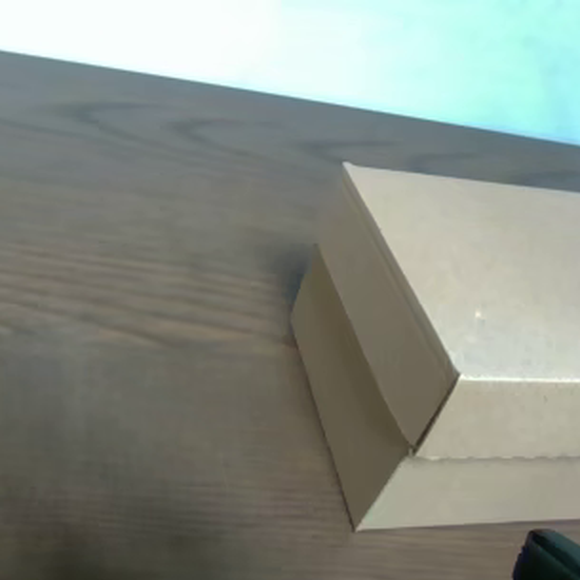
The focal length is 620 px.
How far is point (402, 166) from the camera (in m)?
0.532
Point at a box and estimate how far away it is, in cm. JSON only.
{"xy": [565, 369], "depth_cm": 20.5}
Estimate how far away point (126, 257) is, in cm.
36.9
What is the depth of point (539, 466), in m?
0.246
